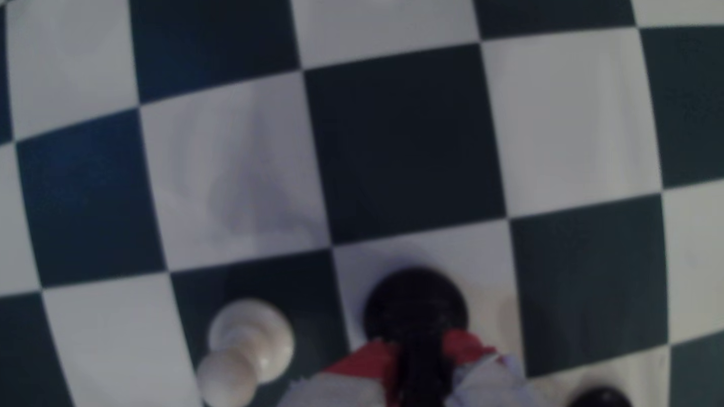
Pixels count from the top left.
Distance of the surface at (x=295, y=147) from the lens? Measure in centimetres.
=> 12.7
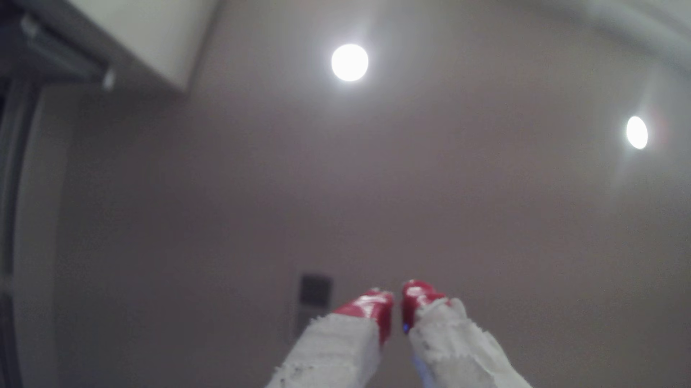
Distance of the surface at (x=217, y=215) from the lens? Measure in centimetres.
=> 86.6
